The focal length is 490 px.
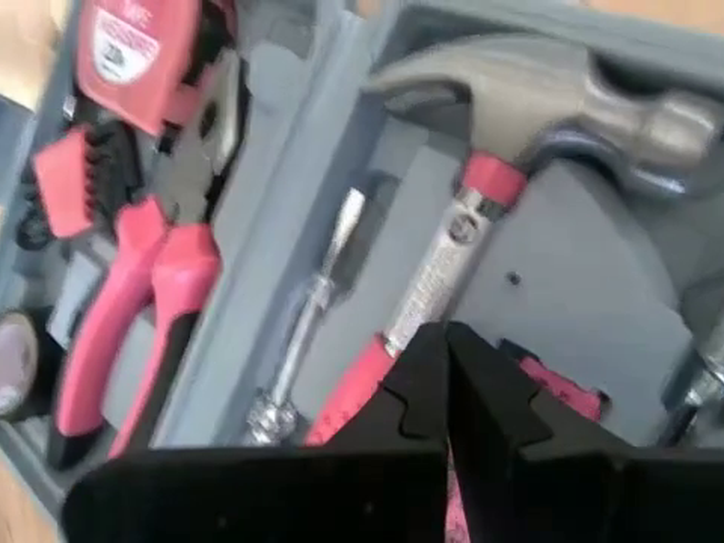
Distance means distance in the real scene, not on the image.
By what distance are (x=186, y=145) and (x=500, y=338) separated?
4.28 inches

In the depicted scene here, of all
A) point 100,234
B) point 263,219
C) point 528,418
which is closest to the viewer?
point 528,418

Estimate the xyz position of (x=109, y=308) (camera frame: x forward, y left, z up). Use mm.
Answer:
(162, 80, -12)

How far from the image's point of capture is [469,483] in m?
0.084

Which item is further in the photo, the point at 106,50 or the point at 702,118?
the point at 106,50

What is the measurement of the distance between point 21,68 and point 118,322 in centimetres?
16.2

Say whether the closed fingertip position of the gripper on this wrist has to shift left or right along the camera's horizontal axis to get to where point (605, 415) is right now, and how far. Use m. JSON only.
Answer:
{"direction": "right", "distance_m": 0.030}

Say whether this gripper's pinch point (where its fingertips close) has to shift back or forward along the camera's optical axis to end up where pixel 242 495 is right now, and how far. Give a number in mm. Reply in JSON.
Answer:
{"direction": "back", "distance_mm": 71}

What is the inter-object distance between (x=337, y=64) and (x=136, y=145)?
0.270ft

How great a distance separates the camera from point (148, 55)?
15.5 centimetres

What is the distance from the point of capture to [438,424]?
2.52 inches

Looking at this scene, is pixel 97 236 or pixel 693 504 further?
pixel 97 236

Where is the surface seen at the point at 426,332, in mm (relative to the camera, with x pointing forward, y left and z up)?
(100, -13, -13)

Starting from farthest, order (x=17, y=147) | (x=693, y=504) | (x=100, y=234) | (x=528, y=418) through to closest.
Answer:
(x=17, y=147) → (x=100, y=234) → (x=528, y=418) → (x=693, y=504)

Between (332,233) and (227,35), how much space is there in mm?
72

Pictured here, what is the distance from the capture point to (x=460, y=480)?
8.8 cm

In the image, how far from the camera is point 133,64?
6.24 inches

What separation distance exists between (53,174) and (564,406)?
19.1 cm

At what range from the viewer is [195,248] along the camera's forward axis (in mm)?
142

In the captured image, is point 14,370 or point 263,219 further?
point 14,370

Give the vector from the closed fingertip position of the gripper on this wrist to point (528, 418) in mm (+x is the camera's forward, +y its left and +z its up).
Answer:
(-43, -3, -1)

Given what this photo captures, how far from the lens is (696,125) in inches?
3.35

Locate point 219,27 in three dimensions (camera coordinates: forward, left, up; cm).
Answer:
(15.1, 4.2, 7.3)

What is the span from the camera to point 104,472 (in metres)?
0.037

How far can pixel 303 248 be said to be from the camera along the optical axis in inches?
5.15

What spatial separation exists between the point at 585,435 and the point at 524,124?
0.218 ft

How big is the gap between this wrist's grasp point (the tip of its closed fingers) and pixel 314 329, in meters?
0.040
